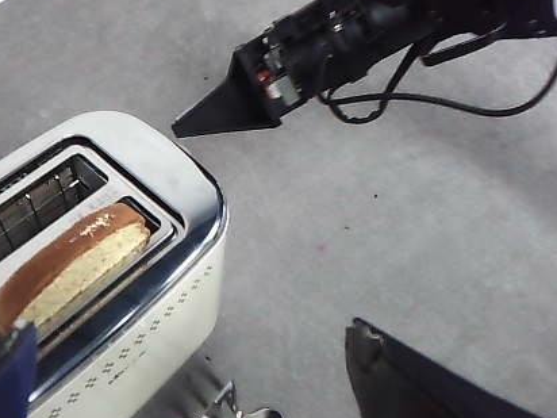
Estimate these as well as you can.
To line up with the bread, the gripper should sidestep left.
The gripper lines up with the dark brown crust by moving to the left.
